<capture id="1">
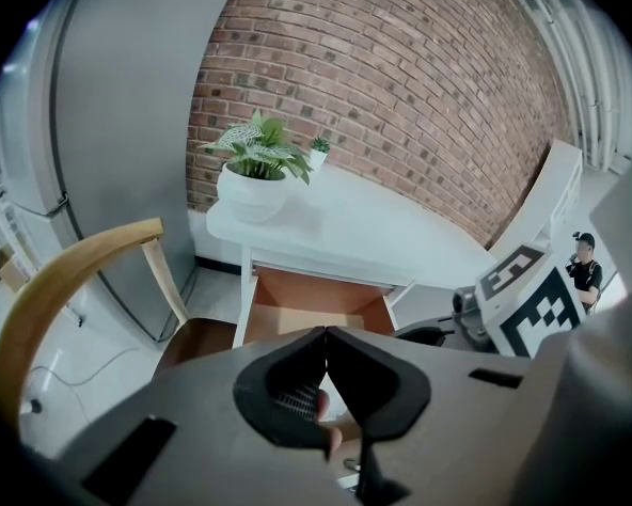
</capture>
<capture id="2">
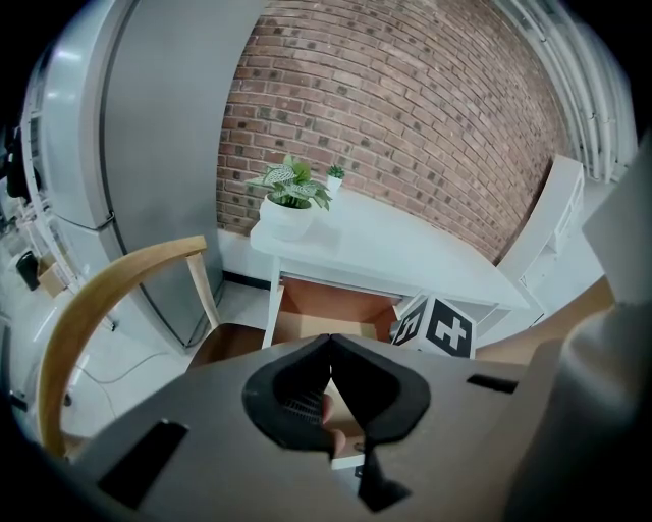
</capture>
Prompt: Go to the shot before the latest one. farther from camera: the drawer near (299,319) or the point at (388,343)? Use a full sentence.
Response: Of the drawer near (299,319) and the point at (388,343), the one sitting further away is the drawer near (299,319).

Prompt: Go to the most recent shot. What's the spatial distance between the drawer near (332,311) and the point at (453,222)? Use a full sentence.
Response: Going straight from the drawer near (332,311) to the point at (453,222) covers 98.4cm.

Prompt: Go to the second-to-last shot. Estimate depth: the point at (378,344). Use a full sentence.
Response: The point at (378,344) appears at a camera distance of 7.4cm.

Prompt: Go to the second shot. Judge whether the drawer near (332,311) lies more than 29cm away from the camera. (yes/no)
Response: yes

